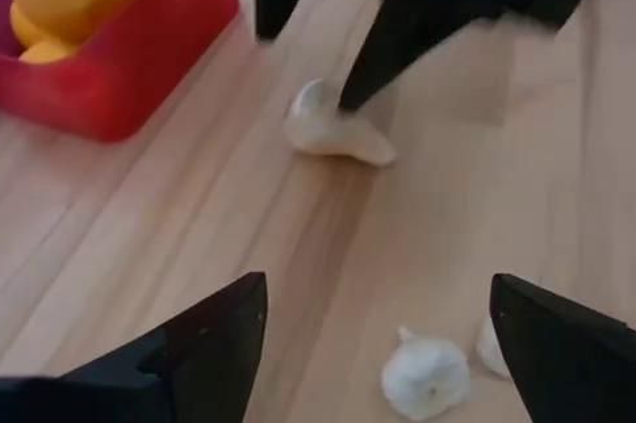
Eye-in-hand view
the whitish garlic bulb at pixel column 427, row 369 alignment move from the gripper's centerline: 21mm right, 55mm down
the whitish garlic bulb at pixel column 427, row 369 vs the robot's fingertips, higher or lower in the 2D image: lower
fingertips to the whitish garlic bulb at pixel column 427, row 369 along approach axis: 40mm
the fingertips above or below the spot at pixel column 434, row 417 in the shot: above
